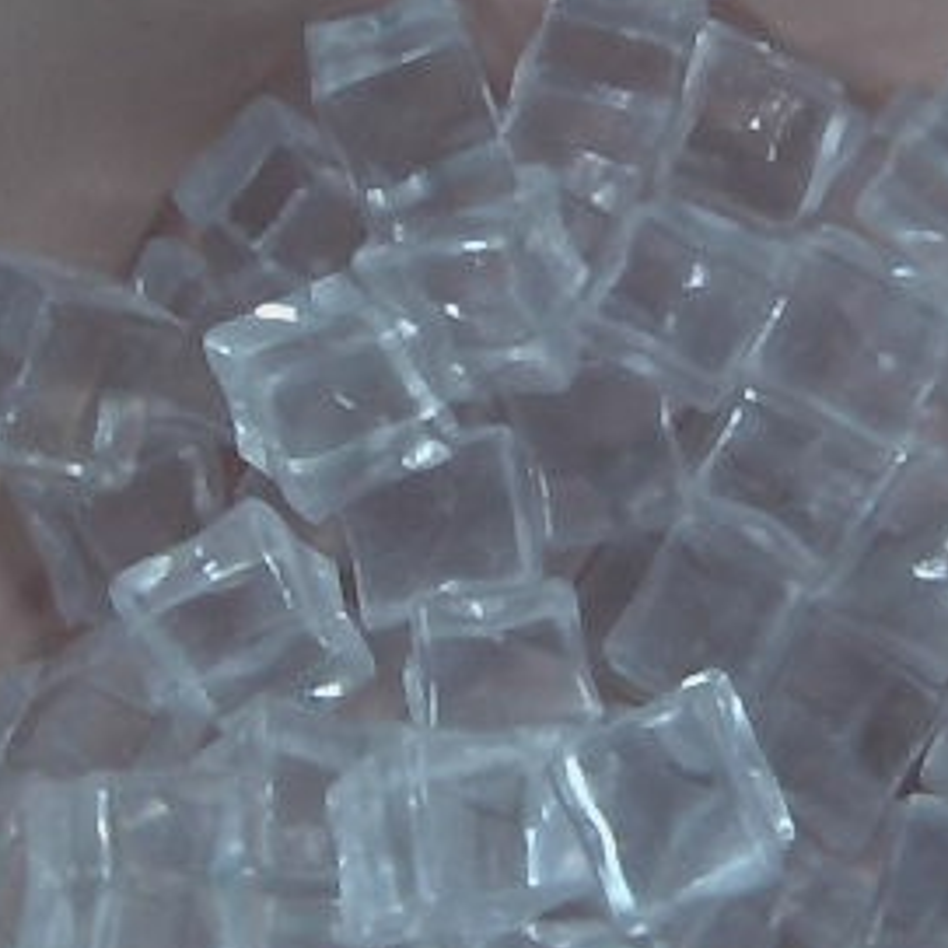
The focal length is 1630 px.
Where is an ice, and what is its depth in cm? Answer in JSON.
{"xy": [673, 792], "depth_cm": 19.1}
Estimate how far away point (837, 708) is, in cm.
20.4
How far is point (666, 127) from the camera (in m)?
0.205
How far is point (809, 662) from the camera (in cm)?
20.5
